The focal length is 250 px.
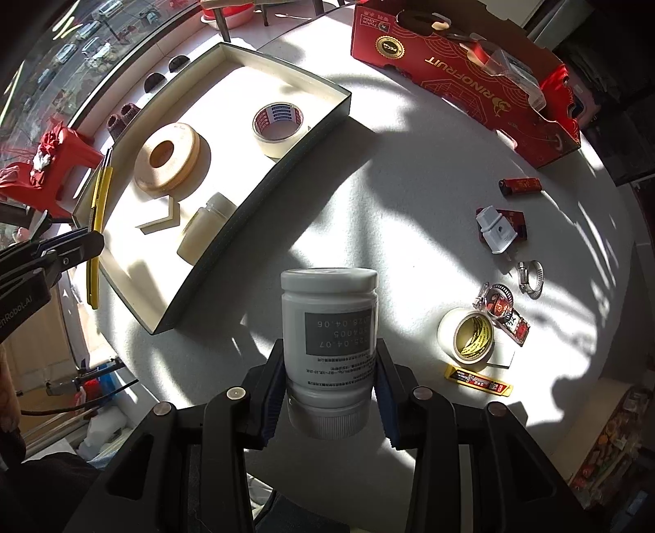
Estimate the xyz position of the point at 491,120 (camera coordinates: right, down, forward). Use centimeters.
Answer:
(19.5, -19.3, 21.3)

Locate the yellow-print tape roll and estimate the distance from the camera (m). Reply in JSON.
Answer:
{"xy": [468, 335], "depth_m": 0.222}

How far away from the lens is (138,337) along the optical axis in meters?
0.211

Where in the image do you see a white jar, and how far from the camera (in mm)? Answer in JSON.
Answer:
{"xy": [329, 327], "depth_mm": 84}

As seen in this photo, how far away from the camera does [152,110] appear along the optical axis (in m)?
0.196

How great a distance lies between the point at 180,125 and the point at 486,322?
1.189ft

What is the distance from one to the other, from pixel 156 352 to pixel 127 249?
0.384 ft

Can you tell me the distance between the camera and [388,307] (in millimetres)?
221

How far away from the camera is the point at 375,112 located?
0.740 ft

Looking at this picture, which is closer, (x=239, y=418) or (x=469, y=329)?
(x=239, y=418)

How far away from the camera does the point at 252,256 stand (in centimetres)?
21.8

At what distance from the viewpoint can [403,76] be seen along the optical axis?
0.228m

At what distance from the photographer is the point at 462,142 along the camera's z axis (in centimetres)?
22.8

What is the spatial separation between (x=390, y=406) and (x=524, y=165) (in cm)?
33.7

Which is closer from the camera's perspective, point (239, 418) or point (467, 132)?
point (239, 418)

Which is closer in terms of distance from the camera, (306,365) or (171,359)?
(306,365)

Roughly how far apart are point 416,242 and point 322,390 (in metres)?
0.177

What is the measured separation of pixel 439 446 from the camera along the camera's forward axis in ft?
0.172

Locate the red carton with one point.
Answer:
[467,69]

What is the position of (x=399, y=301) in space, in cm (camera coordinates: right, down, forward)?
(6.3, 1.9, 22.1)
